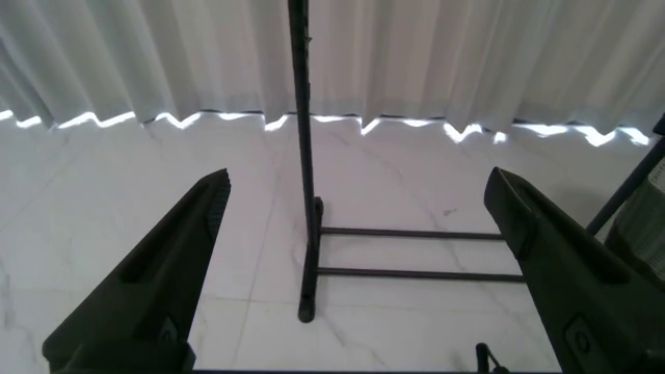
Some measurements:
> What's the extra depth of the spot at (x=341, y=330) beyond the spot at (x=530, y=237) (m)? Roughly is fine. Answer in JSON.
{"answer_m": 0.6}
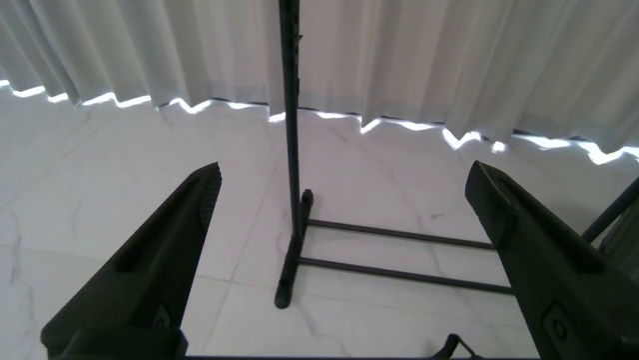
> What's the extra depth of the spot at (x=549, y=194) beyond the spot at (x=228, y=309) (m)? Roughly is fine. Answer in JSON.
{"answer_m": 0.3}
